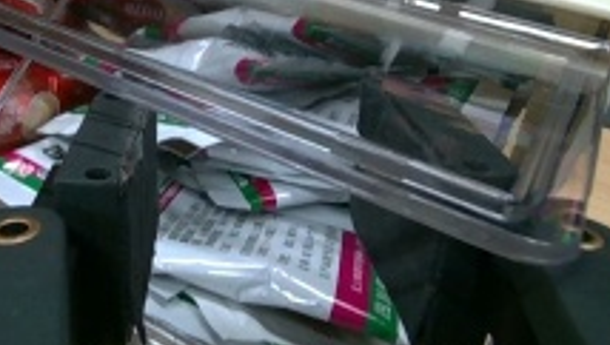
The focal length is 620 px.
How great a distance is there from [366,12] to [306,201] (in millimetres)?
48

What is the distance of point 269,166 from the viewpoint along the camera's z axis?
0.520ft

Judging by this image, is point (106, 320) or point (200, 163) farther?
point (200, 163)

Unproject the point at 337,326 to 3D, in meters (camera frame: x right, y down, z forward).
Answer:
(0.006, 0.033, 0.140)

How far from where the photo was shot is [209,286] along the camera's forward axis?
13.4cm

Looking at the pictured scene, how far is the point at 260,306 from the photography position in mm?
137

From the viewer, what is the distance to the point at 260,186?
15.9 centimetres

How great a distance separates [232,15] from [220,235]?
0.063 meters

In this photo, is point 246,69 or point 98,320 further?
point 246,69

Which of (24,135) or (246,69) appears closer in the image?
(246,69)

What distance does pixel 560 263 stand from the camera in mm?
71

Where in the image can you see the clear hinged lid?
(75, 27)

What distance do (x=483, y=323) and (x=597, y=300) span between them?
1.9 centimetres

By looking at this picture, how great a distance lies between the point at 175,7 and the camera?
175mm

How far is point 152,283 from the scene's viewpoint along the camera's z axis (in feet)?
0.438

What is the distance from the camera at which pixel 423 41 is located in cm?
13.6

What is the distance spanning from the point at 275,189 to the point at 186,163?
2.4 centimetres

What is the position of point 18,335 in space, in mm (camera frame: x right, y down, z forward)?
(-26, 15, 55)
